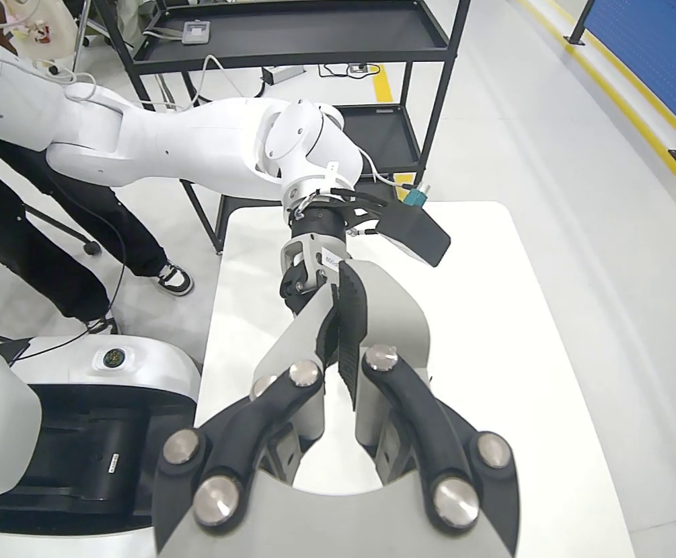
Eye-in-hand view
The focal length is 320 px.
<question>How far does the camera sit from the point at column 299, row 361 (inches)? Round it.</question>
<answer>3 in.</answer>
<question>How far does the camera sit from the point at column 613, row 433 (inches)? Round it.</question>
<answer>35 in.</answer>
<question>How far does the camera sit from the point at column 592, row 92 (inches)? Round it.</question>
<answer>66 in.</answer>
<question>How far does the camera sit from the point at column 309, row 412 (inches)? Round it.</question>
<answer>3 in.</answer>
<question>How far does the camera sit from the point at column 543, row 17 (inches)? Round it.</question>
<answer>83 in.</answer>
<question>How far does the camera sit from the point at column 298, row 88 (inches)? Round it.</question>
<answer>65 in.</answer>
